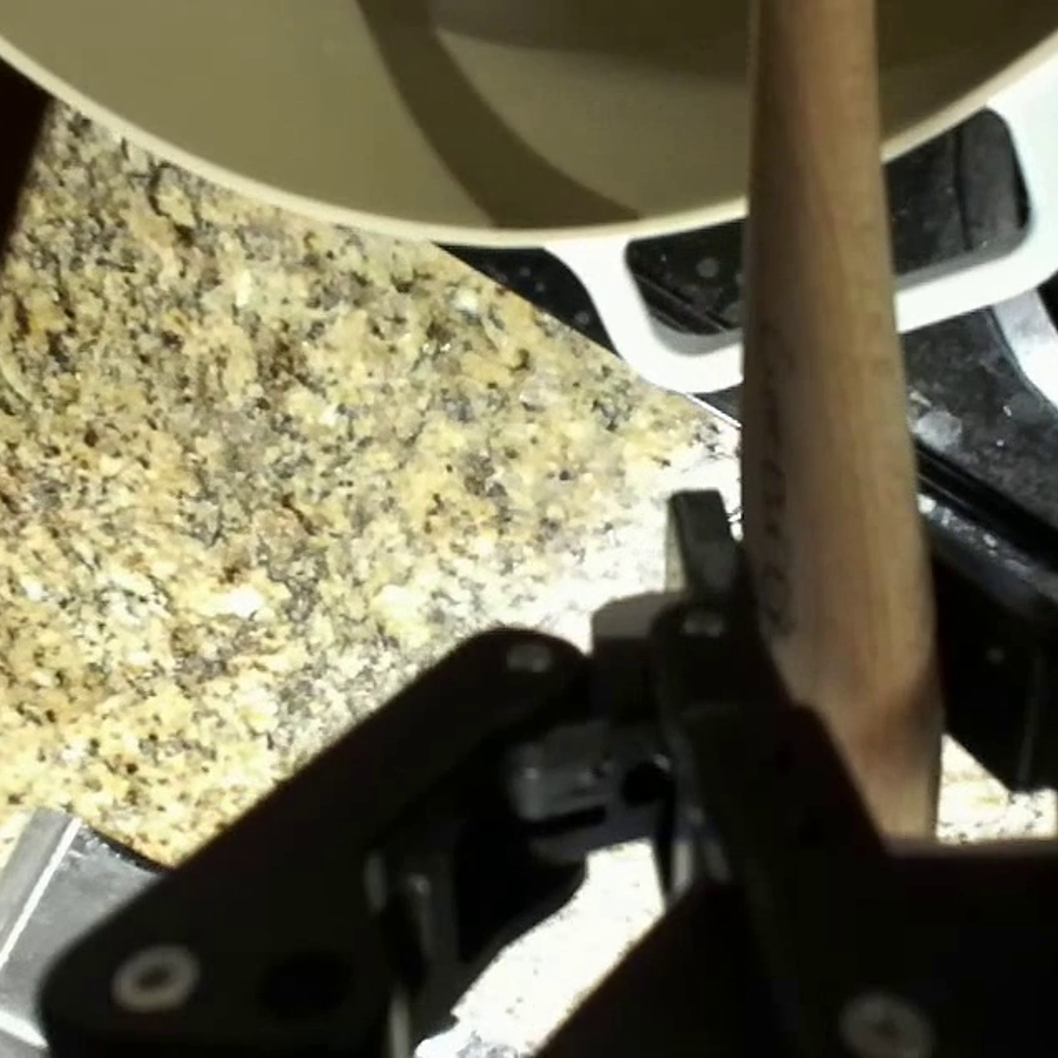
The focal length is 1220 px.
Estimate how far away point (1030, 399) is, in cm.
32.7
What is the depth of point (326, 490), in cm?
45.3
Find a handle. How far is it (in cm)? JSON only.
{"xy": [686, 362], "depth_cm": 20.8}
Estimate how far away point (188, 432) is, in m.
0.45
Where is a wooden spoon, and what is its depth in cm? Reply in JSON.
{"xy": [832, 529], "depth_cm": 14.1}
